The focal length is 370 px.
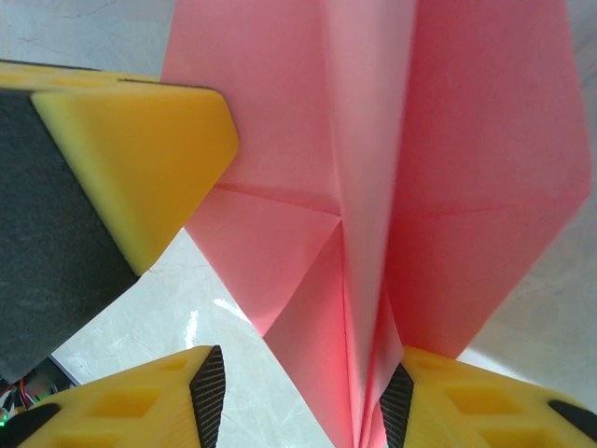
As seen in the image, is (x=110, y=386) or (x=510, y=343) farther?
(x=510, y=343)

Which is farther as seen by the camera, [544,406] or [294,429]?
[294,429]

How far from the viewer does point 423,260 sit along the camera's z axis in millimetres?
87

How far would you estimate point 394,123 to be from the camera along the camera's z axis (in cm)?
7.9

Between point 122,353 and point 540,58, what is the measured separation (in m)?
0.249

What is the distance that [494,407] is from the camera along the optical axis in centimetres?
6.5

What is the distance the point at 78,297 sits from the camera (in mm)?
67

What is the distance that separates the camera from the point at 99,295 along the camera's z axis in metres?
0.069

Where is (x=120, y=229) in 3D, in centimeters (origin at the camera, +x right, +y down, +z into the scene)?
(-3.1, 0.1, 6.5)

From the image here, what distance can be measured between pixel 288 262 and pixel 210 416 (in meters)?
0.040

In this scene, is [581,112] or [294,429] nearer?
[581,112]

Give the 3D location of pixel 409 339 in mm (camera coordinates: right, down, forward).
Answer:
(29, 29, 93)

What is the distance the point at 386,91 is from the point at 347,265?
0.041m

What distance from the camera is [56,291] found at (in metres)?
0.065

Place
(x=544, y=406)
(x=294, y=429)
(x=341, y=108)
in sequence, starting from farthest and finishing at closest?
(x=294, y=429), (x=341, y=108), (x=544, y=406)

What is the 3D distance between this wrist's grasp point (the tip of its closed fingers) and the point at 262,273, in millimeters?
25

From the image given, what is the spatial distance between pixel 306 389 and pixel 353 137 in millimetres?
70

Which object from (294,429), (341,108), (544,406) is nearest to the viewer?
(544,406)

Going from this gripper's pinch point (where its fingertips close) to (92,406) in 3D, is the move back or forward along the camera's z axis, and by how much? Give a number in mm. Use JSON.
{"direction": "back", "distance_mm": 30}

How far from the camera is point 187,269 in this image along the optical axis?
16.2 centimetres

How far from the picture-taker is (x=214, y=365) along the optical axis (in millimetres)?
83

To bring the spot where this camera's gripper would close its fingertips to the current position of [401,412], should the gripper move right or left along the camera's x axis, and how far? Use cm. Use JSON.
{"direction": "right", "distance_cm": 2.0}

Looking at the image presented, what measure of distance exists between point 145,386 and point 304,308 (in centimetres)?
4.2

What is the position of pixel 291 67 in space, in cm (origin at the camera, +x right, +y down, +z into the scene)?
(-0.1, -3.5, 8.2)

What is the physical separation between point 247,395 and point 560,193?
143mm

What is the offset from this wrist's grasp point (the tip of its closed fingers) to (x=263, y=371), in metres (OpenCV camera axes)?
(-0.014, 0.026, 0.060)

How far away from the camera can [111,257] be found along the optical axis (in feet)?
0.218
